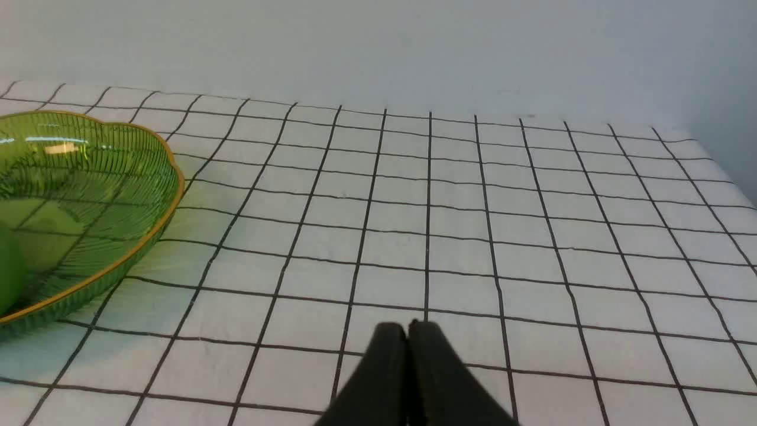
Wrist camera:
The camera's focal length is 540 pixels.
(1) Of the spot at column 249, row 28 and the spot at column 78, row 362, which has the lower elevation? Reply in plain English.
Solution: Of the spot at column 249, row 28 and the spot at column 78, row 362, the spot at column 78, row 362 is lower.
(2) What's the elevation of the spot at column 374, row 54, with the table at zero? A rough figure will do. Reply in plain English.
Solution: Measured up from the table, the spot at column 374, row 54 is at 59 mm.
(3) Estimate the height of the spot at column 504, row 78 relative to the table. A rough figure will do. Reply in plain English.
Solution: The spot at column 504, row 78 is 44 mm above the table.
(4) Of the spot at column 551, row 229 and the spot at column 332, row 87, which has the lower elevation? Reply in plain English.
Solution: Of the spot at column 551, row 229 and the spot at column 332, row 87, the spot at column 551, row 229 is lower.
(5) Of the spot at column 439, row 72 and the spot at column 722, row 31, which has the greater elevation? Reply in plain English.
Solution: Of the spot at column 439, row 72 and the spot at column 722, row 31, the spot at column 722, row 31 is higher.
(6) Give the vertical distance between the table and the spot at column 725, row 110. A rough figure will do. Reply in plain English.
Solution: The spot at column 725, row 110 is 27 mm above the table.
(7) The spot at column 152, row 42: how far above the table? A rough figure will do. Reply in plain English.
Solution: Measured up from the table, the spot at column 152, row 42 is at 52 mm.
